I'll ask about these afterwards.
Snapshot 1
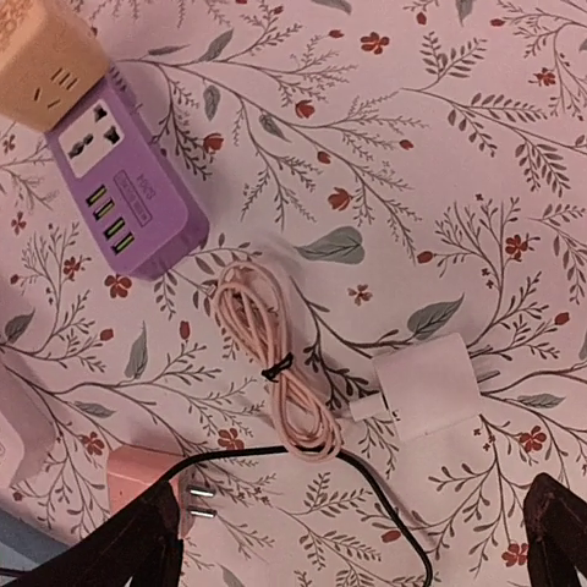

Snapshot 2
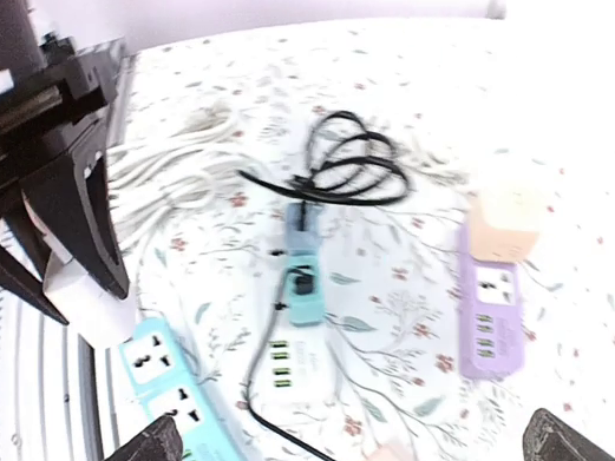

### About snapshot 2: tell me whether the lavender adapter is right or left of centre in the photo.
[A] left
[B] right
[B]

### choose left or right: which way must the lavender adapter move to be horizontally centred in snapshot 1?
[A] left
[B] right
[B]

